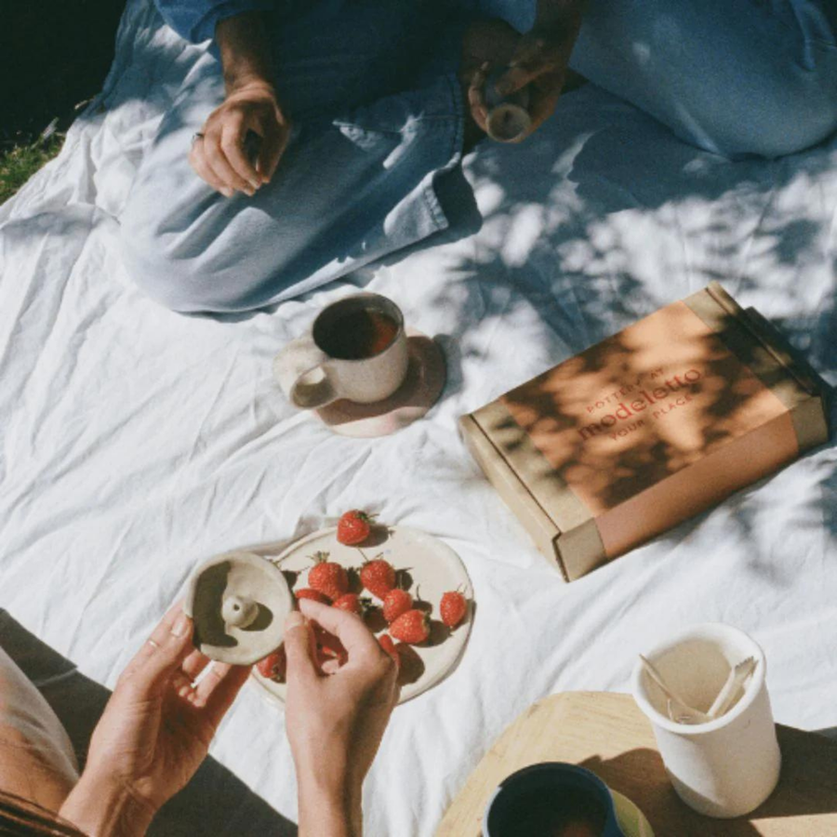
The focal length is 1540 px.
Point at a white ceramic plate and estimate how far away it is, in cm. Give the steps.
Position in the image: (423, 577)
Edges: (258, 547), (468, 632)
Span in the image = sqrt((468 - 258)^2 + (632 - 547)^2) = 227 px
Physical span ≈ 20.5 cm
Depth = focal length * physical span / span in the image = 1540 * 20.5 / 227 = 139.1 cm
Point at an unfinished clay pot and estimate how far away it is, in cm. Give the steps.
Position in the image: (238, 607)
Edges: (234, 664), (241, 552)
Span in the image = sqrt((241 - 234)^2 + (664 - 552)^2) = 112 px
Physical span ≈ 9.0 cm
Depth = focal length * physical span / span in the image = 1540 * 9.0 / 112 = 123.8 cm
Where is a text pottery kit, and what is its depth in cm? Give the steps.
Position in the image: (647, 428)
Edges: (499, 492), (798, 364)
Span in the image = sqrt((798 - 499)^2 + (492 - 364)^2) = 325 px
Physical span ≈ 28.5 cm
Depth = focal length * physical span / span in the image = 1540 * 28.5 / 325 = 135.0 cm
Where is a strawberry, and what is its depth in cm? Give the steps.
Position in the image: (327, 577)
Edges: (312, 555), (340, 595)
Span in the image = sqrt((340 - 312)^2 + (595 - 555)^2) = 49 px
Physical span ≈ 4.4 cm
Depth = focal length * physical span / span in the image = 1540 * 4.4 / 49 = 138.3 cm
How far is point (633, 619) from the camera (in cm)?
132.9
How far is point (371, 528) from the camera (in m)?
1.432
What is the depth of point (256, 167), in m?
1.577
